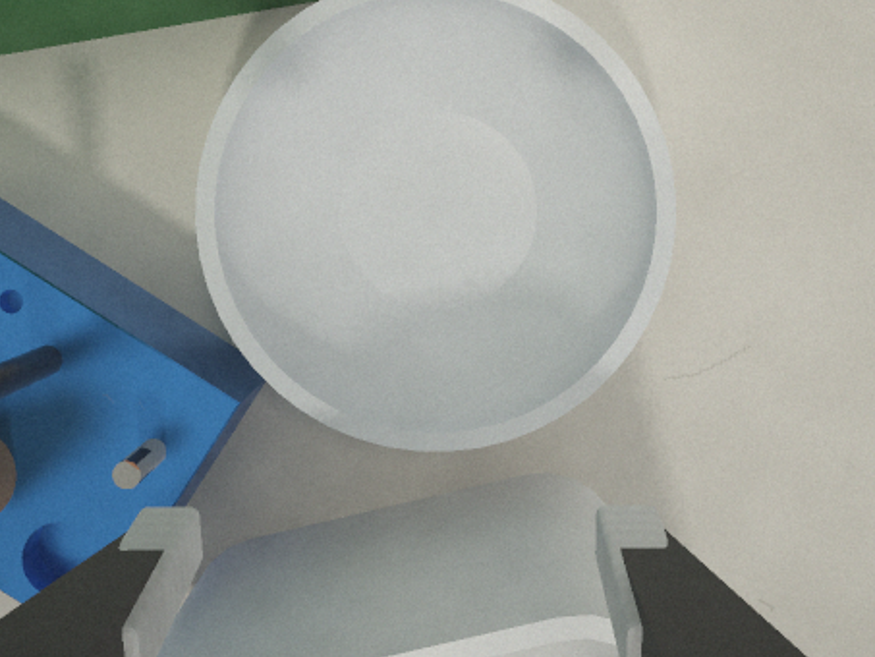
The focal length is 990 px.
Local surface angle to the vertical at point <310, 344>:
41 degrees
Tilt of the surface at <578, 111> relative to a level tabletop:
42 degrees
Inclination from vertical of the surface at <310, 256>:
58 degrees
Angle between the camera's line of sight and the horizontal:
81 degrees
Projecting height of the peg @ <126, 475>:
2 centimetres
